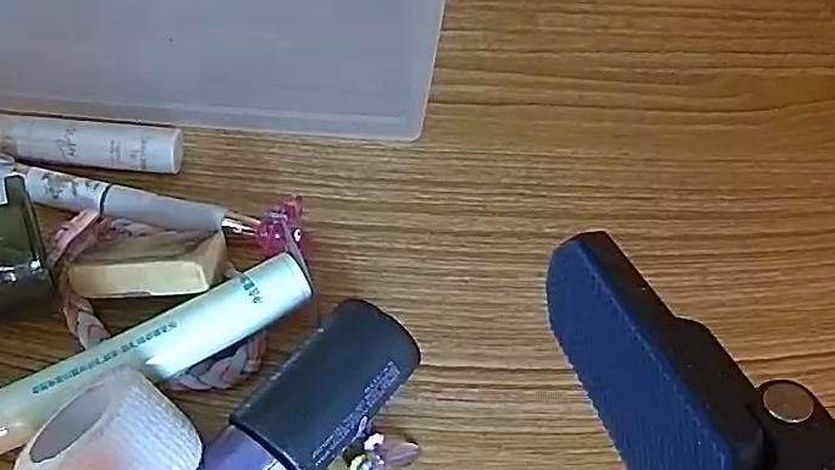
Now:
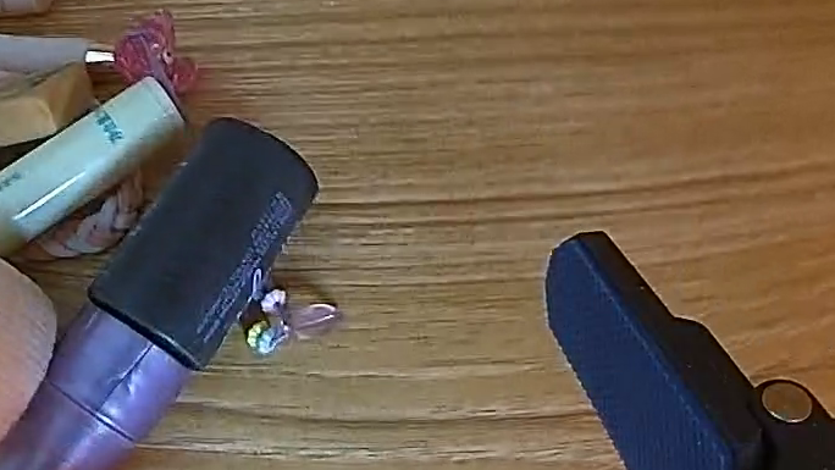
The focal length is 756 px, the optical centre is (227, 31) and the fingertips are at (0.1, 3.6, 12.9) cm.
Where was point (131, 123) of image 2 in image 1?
[272, 292]
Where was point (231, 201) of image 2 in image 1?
[352, 363]
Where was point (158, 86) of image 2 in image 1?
[293, 262]
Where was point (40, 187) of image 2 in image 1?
[191, 335]
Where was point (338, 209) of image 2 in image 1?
[421, 369]
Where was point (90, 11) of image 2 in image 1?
[217, 177]
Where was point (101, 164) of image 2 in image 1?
[248, 323]
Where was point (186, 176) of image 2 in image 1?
[321, 341]
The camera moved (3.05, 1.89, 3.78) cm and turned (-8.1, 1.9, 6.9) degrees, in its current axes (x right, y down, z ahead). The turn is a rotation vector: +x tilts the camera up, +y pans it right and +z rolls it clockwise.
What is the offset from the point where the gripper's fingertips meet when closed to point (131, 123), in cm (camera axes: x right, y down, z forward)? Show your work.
Same point in image 1: (272, 292)
Lens distortion: small
With the camera's turn undone = (272, 292) rotated by (8.1, -1.9, -6.9) degrees = (269, 172)
Shift in x = 269 − 131 = 138 px
Pixels from centre = 269 − 227 = 42 px
Depth = (focal length × move right − pixels from centre × move ahead) ÷ shift = (756 × 3.05 − 42 × 3.78) ÷ 138 = (2305.8 − 158.76) ÷ 138 = 2147.04 ÷ 138 = 15.6 cm
Right of the camera = (x − centre x) × depth ÷ focal length = (131 − 227) × 15.6 ÷ 756 = -2.0 cm
Down from the camera = (y − centre y) × depth ÷ focal length = (123 − 31) × 15.6 ÷ 756 = 1.9 cm
From the fingertips = (right, down, depth) − fingertips = (-2.0, 1.9, 15.6) − (0.1, 3.6, 12.9) = (-2.1, -1.7, 2.7) cm
Between the fingers? no
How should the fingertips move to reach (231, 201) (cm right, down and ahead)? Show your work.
Same point in image 1: (352, 363)
Lens distortion: too large to triangulate
Depth ≈ 13.3 cm
Right of the camera = (x − centre x) × depth ÷ focal length = (231 − 227) × 13.3 ÷ 756 = 0.1 cm
Down from the camera = (y − centre y) × depth ÷ focal length = (201 − 31) × 13.3 ÷ 756 = 3.0 cm
From the fingertips = (right, down, depth) − fingertips = (0.1, 3.0, 13.3) − (0.1, 3.6, 12.9) = (0.0, -0.6, 0.4) cm
Between the fingers? maybe
